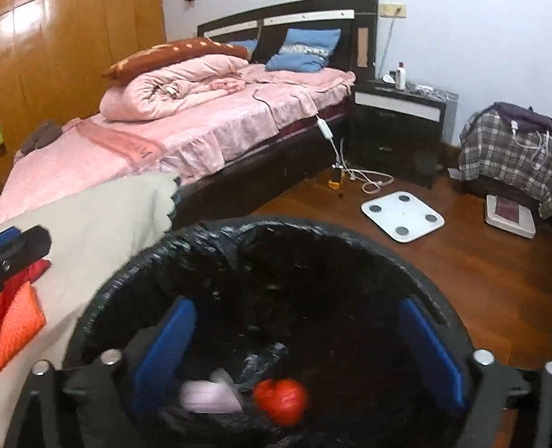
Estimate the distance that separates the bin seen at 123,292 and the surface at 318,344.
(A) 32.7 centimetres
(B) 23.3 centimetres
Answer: B
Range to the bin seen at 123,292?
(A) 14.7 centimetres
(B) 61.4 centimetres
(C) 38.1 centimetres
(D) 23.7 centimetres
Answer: D
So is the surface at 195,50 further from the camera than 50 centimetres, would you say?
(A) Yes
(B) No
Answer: A
